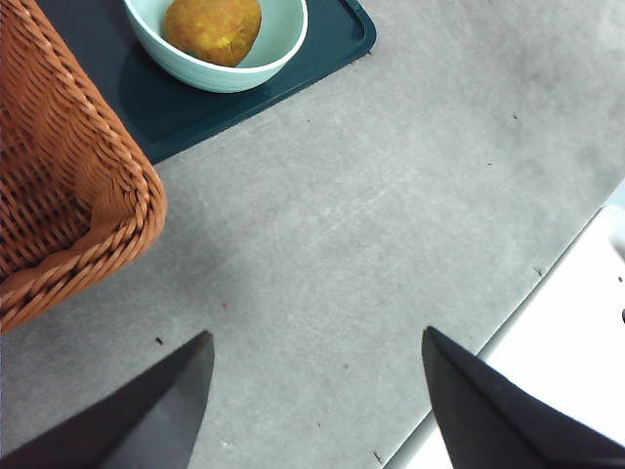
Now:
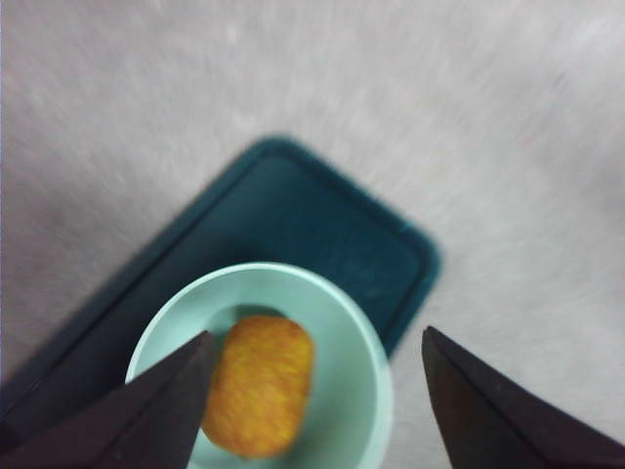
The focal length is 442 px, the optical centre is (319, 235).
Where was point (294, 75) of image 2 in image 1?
out of view
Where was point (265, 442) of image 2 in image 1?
[209, 35]
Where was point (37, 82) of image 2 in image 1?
out of view
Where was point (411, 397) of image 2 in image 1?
[323, 110]
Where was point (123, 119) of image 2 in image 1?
out of view
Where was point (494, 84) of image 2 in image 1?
out of view
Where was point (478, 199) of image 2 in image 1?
[419, 22]
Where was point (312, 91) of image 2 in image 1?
out of view
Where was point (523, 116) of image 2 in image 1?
out of view
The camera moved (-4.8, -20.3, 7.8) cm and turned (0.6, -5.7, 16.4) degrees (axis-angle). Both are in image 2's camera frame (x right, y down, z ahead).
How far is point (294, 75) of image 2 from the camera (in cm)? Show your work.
In image 1: out of view, so can't triangulate
Depth: about 37.2 cm
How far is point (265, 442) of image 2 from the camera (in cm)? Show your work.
In image 1: (209, 35)
Lens distortion: small
With the camera's turn undone = (209, 35) rotated by (-0.6, 5.7, -16.4) degrees = (205, 77)
Parallax in y = 77 - 442 = -365 px
Pixels from centre = 77 - 235 = -158 px
Depth = (focal length * move down - pixels from centre * move ahead) / parallax = (442 * (-20.3) - (-158) * 7.8) / (-365) = (-8972.6 - (-1232.4)) / (-365) = -7740.2 / (-365) = 21.2 cm
